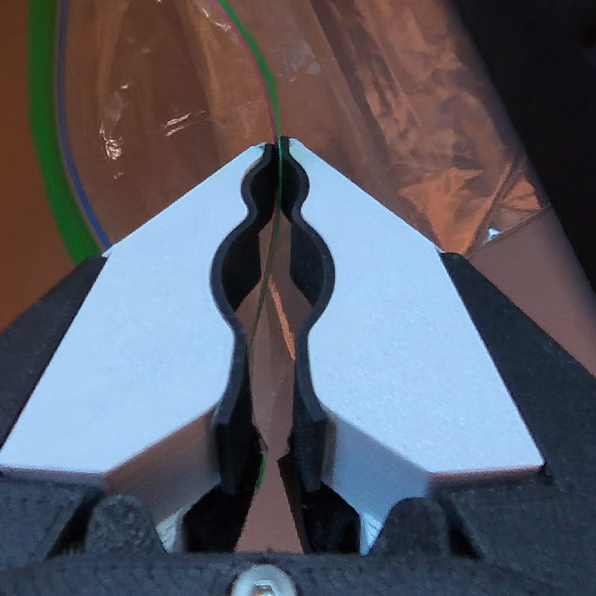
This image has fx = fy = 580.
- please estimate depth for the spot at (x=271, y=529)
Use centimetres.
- Estimated at 21.4 cm.
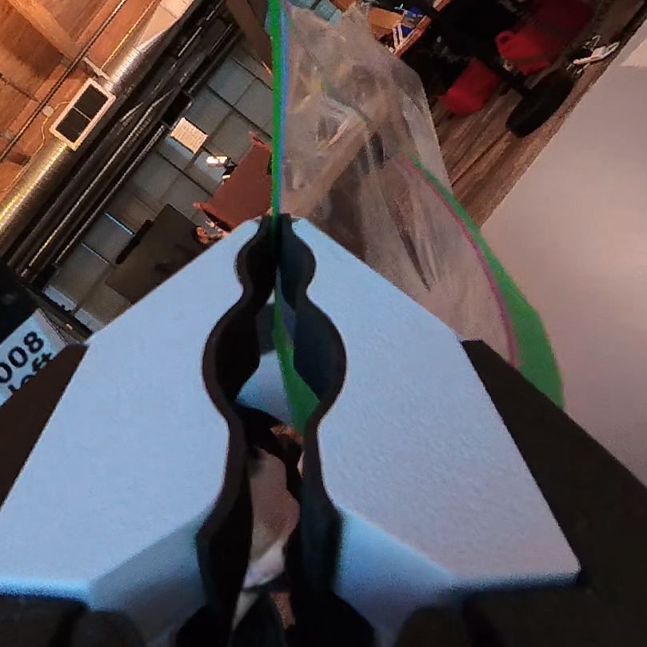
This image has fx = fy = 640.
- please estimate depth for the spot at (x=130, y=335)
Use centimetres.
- Estimated at 9.6 cm.
